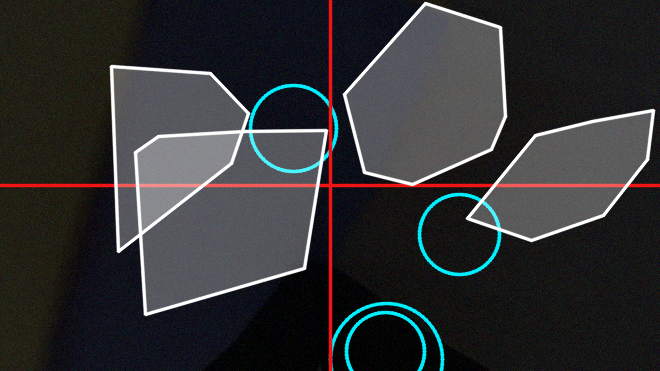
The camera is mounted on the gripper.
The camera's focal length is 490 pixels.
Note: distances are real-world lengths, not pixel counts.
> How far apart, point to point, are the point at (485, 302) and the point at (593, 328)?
21 mm or so.
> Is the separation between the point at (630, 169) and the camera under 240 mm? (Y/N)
Y.
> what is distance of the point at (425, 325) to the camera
Roughly 109 mm.
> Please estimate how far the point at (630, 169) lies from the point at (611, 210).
roughly 8 mm
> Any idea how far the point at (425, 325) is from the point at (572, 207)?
Around 39 mm, point to point.
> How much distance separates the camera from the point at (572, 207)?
The point at (572, 207) sits about 101 mm away.
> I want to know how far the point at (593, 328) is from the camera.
The camera is 103 mm from the point at (593, 328).
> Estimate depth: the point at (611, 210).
Depth: 100 mm.
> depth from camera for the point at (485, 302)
It's roughly 106 mm from the lens.
